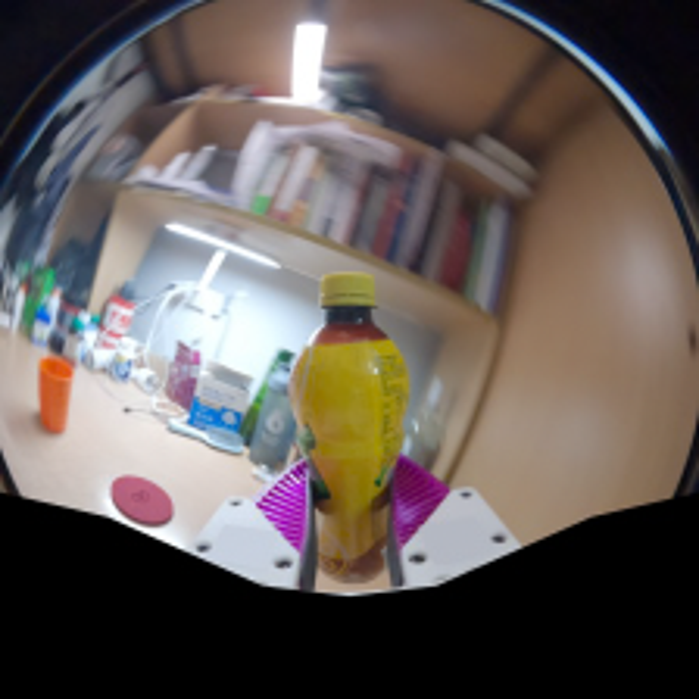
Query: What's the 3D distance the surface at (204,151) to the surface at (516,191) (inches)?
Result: 34.3in
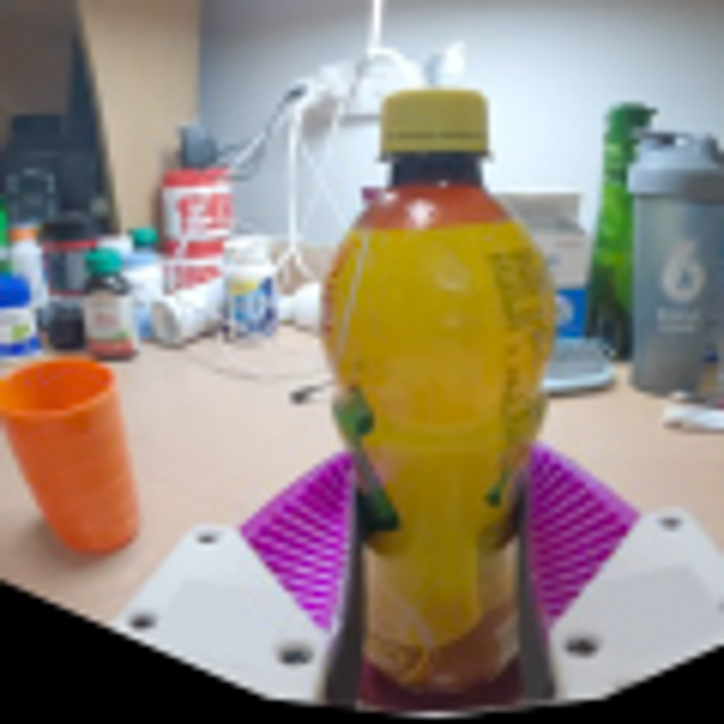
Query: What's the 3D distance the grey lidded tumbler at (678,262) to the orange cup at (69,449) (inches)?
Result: 16.8in
